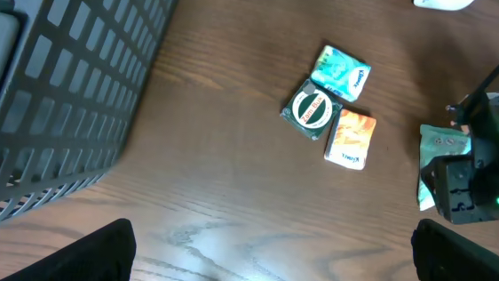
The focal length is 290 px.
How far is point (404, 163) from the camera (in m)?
0.432
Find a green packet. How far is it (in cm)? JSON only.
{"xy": [311, 110], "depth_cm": 40.0}
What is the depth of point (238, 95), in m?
0.420
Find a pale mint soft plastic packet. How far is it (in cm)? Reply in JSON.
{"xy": [443, 141], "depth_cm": 42.7}
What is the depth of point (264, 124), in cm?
42.0
